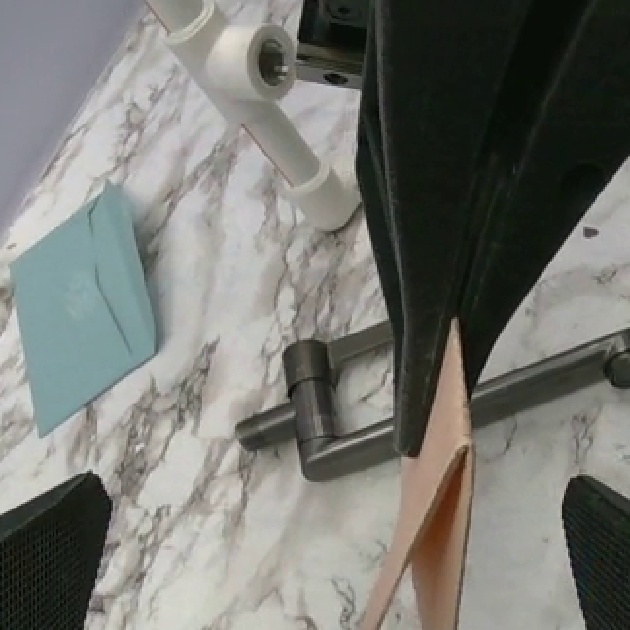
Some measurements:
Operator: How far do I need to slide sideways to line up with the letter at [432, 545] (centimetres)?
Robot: Should be 2.1 cm to the right.
